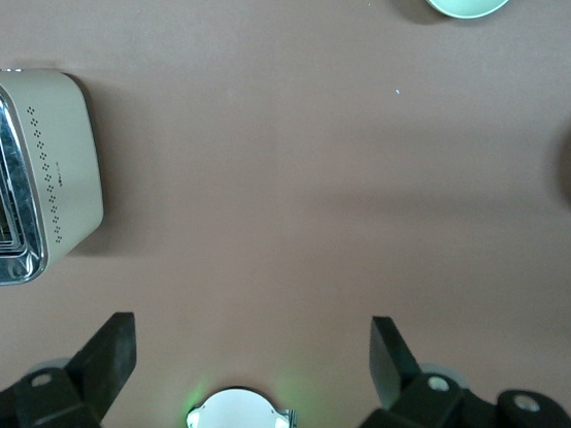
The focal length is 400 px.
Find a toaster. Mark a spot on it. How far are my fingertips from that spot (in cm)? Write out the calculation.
Where the fingertips would meet: at (253, 338), depth ≈ 16.4 cm
Toaster: at (57, 167), depth ≈ 49.1 cm
Ahead = object depth - fingertip depth = 49.1 - 16.4 = 32.7 cm
Right of the fingertips ≈ -26.3 cm
Down from the fingertips ≈ -8.6 cm
Straight-line distance = √(ahead² + right² + down²) = √(32.7² + (-26.3)² + (-8.6)²) = 42.8 cm
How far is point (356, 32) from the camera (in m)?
0.554
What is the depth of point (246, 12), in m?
0.551
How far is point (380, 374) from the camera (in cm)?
13.4
